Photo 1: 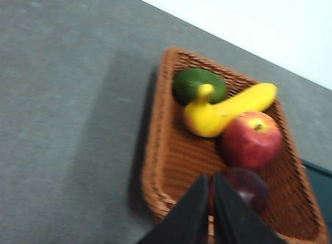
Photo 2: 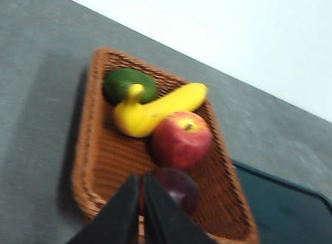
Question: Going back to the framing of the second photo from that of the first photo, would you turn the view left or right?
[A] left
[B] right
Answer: [B]

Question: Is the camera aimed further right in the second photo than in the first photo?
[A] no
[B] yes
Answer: [B]

